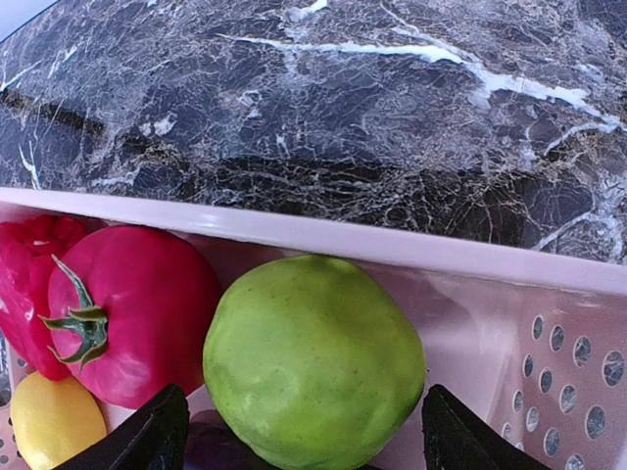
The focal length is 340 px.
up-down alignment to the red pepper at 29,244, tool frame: up 28 millimeters
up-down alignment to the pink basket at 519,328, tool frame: up 1 millimeter
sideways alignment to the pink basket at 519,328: right 90 millimeters
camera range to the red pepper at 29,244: 129 millimeters
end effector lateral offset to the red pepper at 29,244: left 138 millimeters
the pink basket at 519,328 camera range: 118 millimeters
